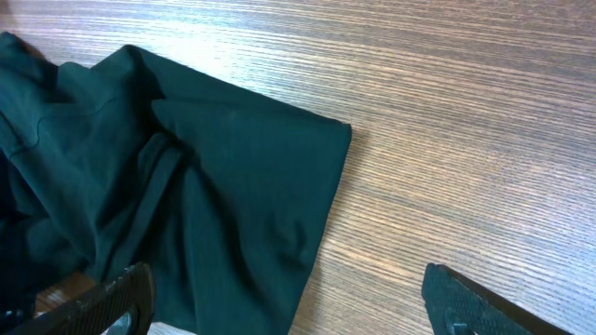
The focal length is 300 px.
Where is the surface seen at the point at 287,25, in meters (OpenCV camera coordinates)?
(-0.006, -0.107, 0.229)

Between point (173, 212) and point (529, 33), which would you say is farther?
point (173, 212)

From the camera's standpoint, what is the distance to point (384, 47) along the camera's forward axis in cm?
20.7

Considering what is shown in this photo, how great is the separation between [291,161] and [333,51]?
8.5 centimetres

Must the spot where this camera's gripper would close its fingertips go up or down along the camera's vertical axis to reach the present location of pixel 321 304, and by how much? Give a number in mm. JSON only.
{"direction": "down", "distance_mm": 65}

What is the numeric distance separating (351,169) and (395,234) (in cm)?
5.2

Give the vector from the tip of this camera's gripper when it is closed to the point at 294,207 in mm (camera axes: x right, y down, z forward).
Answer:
(0, -5, 125)

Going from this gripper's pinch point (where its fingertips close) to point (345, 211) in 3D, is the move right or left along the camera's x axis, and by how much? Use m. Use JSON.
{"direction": "right", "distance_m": 0.036}

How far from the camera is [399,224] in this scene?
202 mm

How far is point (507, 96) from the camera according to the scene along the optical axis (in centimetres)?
18.5

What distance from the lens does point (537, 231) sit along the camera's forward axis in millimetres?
179

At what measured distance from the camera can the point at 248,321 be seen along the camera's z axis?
0.218 m

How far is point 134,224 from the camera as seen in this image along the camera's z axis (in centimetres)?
23.5

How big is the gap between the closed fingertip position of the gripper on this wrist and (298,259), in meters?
0.129

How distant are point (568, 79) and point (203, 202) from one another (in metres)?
0.251

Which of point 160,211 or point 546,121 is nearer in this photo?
point 546,121

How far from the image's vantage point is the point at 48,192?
0.244 m

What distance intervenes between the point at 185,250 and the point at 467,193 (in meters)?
0.207

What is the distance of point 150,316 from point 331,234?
0.141 metres

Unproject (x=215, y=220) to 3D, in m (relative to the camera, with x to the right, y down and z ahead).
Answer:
(-0.060, 0.041, 0.230)

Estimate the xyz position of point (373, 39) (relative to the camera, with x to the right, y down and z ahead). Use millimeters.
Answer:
(55, -88, 209)

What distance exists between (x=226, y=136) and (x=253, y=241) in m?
0.083

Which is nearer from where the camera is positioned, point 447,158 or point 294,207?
point 447,158

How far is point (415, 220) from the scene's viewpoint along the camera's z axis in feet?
0.652

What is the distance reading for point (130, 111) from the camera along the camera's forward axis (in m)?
0.237
